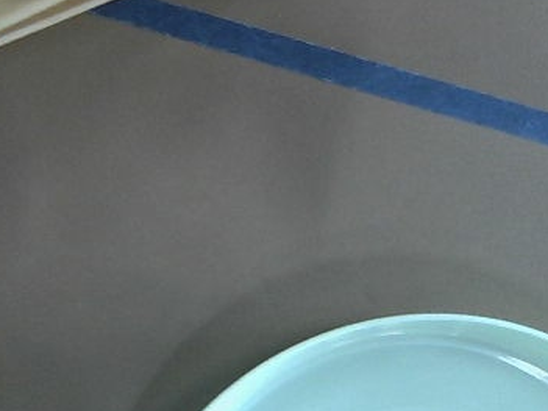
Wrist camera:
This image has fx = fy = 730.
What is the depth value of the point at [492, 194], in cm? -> About 23.9 cm.
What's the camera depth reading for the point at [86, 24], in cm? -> About 22.5 cm.
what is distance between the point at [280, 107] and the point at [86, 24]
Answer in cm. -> About 6.7 cm.
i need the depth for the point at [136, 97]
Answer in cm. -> About 22.9 cm.
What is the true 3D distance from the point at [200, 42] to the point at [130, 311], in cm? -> About 9.0 cm.
